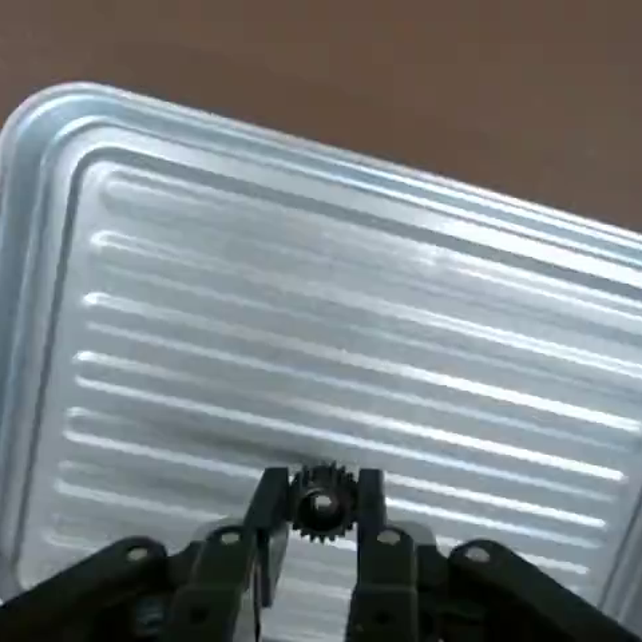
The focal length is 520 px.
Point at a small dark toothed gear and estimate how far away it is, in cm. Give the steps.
Pixel: (325, 487)
Edges: (322, 465), (325, 540)
Span in pixels = √((325 − 322)² + (540 − 465)²) = 75 px
Real span ≈ 2.1 cm
Distance from the camera = focal length × real span / span in pixels = 520 × 2.1 / 75 = 14.6 cm
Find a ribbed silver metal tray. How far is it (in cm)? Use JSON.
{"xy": [218, 300], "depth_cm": 17.0}
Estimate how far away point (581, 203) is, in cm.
17.4
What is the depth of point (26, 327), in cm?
16.4
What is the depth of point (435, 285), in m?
0.174
